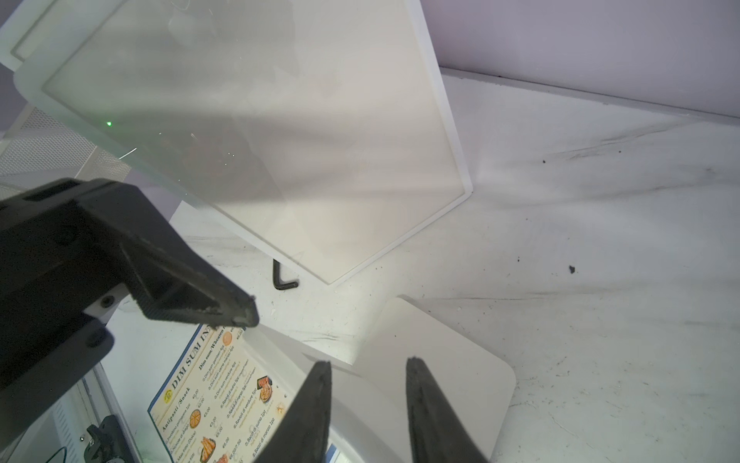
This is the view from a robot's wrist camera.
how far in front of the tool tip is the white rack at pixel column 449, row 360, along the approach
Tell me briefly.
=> 132 mm ahead.
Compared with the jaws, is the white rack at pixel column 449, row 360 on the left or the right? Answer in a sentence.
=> It's right for the white rack at pixel column 449, row 360.
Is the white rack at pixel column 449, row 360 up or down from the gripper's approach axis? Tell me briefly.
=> It's down.
